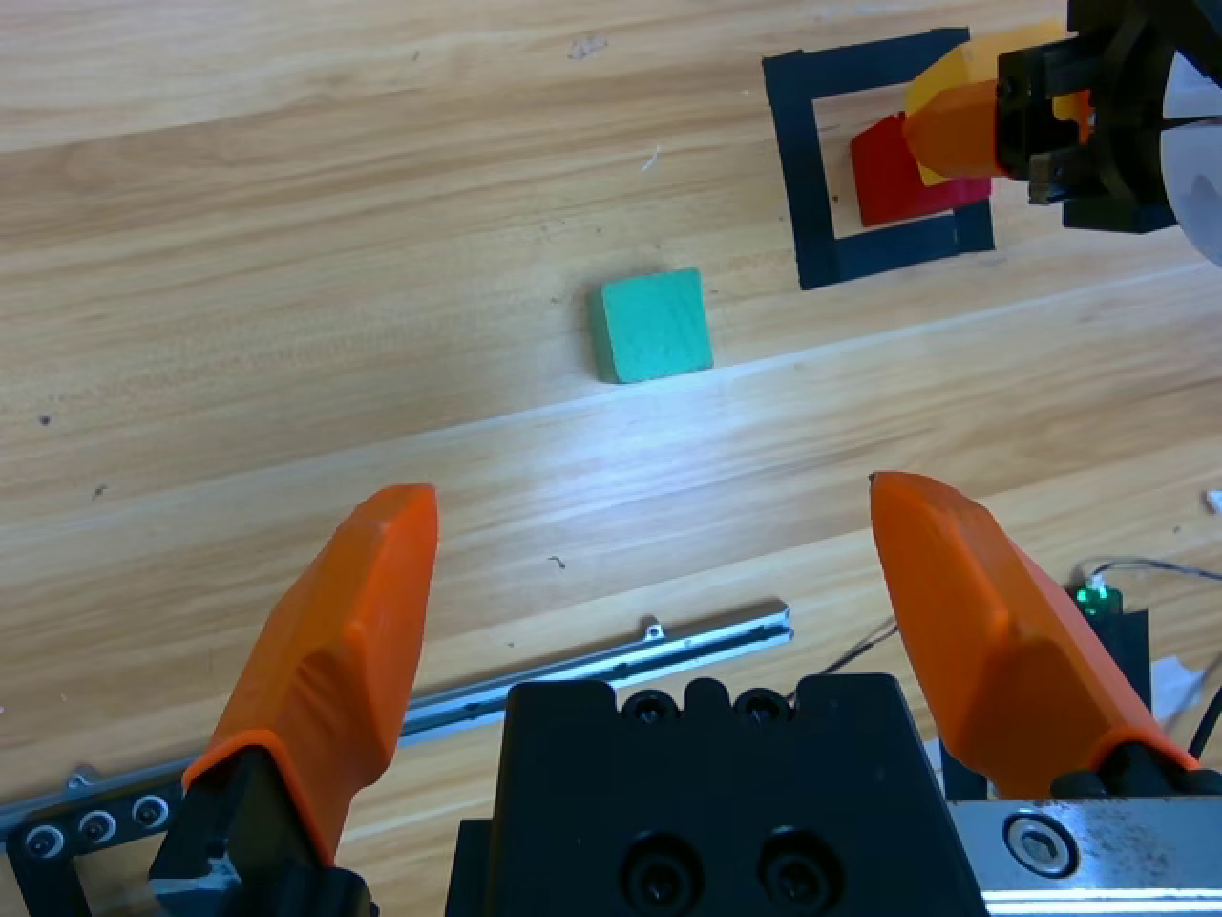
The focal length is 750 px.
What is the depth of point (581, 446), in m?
0.337
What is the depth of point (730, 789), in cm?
6.9
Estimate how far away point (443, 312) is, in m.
0.320
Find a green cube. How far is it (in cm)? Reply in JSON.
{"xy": [646, 319], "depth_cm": 29.4}
